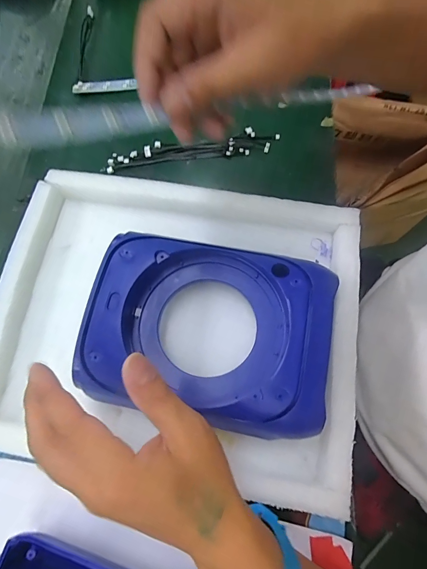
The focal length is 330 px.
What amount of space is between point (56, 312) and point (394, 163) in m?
0.909

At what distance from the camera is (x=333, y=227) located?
0.356 metres

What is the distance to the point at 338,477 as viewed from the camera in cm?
26.9

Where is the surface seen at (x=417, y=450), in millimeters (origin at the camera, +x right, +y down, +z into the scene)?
(217, 177, 347)

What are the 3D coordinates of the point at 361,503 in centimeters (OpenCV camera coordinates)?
(19.0, 28.2, 41.8)

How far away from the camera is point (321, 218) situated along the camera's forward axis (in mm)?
354

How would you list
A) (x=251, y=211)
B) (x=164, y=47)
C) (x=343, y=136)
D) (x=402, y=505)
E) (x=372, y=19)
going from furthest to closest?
(x=343, y=136)
(x=402, y=505)
(x=251, y=211)
(x=372, y=19)
(x=164, y=47)

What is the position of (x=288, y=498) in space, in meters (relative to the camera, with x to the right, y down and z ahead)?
(0.061, 0.176, 0.267)

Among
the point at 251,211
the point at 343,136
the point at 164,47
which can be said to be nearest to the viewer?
the point at 164,47

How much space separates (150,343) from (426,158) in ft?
2.387

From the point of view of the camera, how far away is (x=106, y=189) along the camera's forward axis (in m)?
0.376

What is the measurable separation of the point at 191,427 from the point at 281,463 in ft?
0.476

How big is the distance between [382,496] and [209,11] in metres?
0.528

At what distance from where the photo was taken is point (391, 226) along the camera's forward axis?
3.318 ft

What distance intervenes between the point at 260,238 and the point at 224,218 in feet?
0.156

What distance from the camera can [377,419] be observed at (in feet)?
1.228

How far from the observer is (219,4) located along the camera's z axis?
18.5cm

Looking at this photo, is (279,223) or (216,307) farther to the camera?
(279,223)

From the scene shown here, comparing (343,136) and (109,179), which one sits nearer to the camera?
(109,179)

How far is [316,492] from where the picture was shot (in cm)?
26.7

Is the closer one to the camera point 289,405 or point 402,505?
point 289,405

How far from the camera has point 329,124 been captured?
1.433 feet

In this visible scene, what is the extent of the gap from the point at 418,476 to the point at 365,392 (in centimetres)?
9.6
